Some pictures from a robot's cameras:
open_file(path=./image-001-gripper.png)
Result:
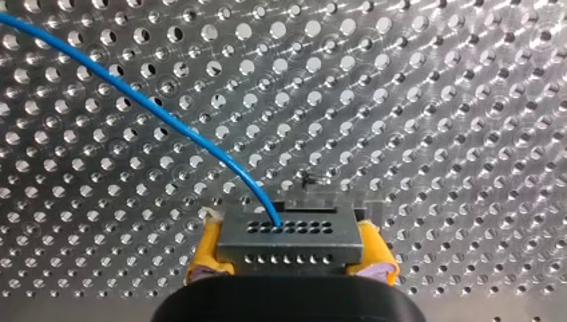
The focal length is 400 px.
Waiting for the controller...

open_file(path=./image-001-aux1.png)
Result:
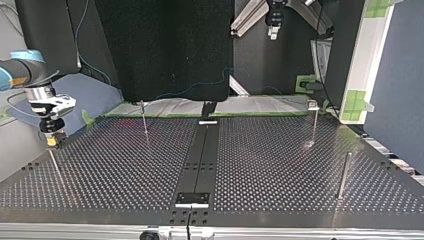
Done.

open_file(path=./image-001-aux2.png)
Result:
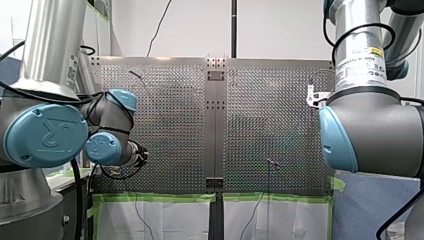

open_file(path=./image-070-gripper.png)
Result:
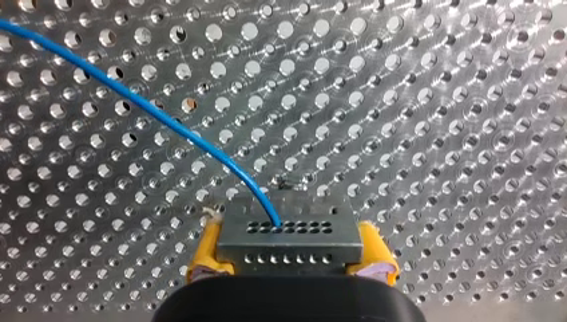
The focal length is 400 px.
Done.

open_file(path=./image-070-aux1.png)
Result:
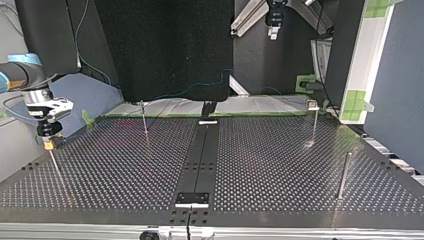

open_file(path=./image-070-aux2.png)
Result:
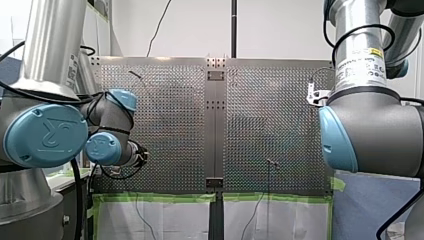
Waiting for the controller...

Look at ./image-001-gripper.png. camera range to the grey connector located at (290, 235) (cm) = 12
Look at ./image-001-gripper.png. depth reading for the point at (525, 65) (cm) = 23
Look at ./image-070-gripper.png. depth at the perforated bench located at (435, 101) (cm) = 24
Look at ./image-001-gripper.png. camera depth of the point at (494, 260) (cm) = 29
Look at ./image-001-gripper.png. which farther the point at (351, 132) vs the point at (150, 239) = point at (150, 239)
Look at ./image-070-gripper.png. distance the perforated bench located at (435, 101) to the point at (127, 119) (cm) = 18
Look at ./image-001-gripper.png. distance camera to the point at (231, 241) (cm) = 11
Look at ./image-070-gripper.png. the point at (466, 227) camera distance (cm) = 27
